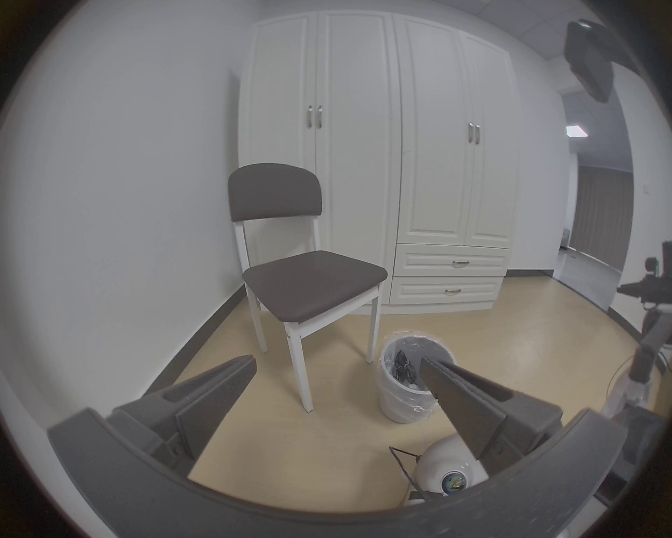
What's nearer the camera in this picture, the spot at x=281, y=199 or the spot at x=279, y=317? the spot at x=279, y=317
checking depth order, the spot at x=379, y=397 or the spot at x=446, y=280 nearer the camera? the spot at x=379, y=397
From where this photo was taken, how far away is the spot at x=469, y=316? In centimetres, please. about 98.6 centimetres
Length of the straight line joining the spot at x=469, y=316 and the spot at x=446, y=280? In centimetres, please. about 33.0 centimetres
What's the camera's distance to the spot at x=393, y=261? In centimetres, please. about 93.0 centimetres
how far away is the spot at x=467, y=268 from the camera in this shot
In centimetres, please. about 91.5 centimetres
